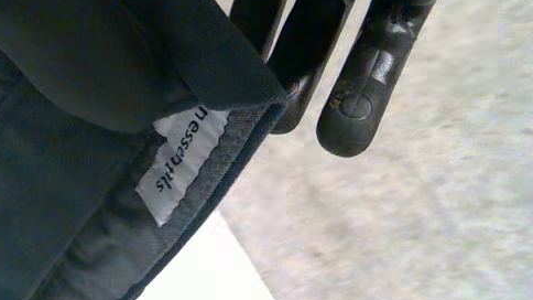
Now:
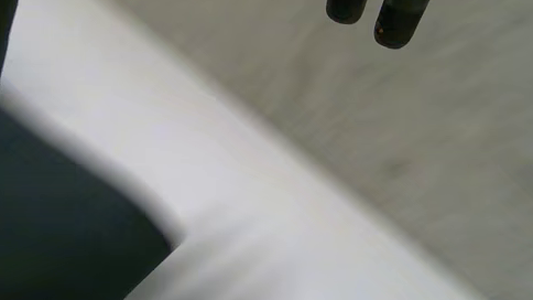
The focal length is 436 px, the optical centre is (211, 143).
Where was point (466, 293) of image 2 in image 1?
[248, 265]
